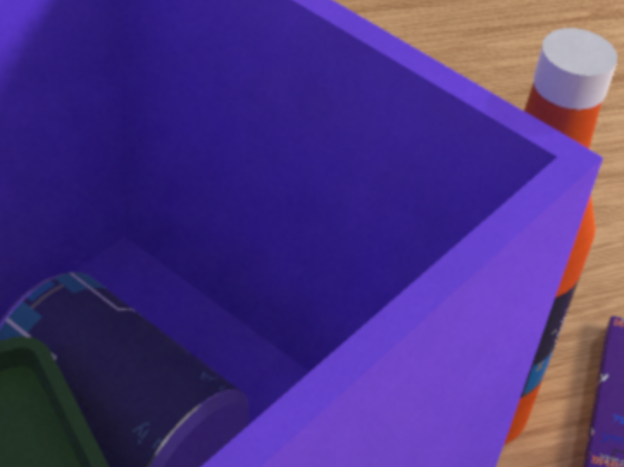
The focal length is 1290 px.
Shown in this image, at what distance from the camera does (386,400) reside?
0.43m

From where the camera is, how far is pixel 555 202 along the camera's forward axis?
1.532 ft

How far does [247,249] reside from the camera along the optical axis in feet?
2.15

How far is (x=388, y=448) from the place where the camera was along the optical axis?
1.534 ft

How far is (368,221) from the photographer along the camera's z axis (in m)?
0.58

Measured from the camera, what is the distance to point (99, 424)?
1.863ft

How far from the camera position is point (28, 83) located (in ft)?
1.96
